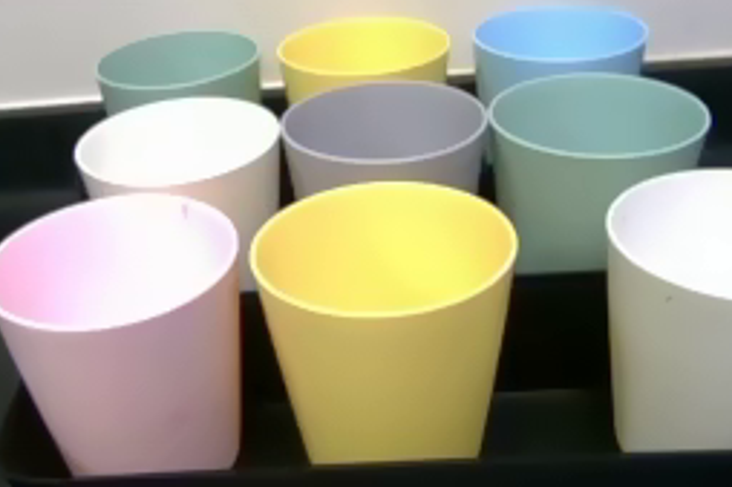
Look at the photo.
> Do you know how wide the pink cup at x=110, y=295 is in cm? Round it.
Best guess: 7 centimetres.
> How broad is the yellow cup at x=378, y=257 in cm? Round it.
Roughly 7 centimetres.
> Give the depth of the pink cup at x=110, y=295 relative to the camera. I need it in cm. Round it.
Roughly 33 centimetres from the viewpoint.
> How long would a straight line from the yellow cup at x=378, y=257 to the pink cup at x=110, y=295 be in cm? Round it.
Approximately 10 centimetres.
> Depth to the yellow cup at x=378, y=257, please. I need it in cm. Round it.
It's 34 centimetres away.
